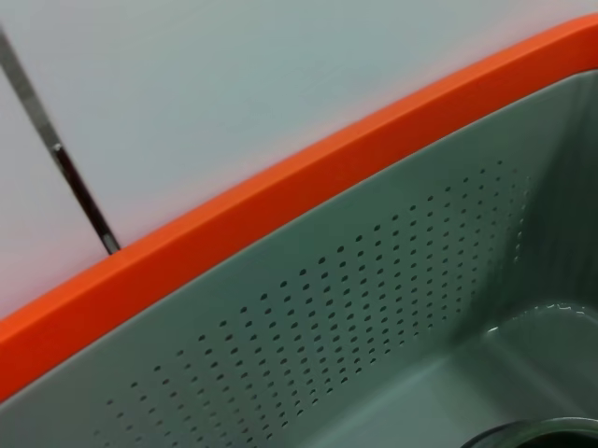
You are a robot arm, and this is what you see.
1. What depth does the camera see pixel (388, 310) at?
29.3 centimeters, roughly.
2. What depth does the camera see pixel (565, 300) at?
35.6 centimeters, roughly.
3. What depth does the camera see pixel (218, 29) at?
17.4 centimeters, roughly.
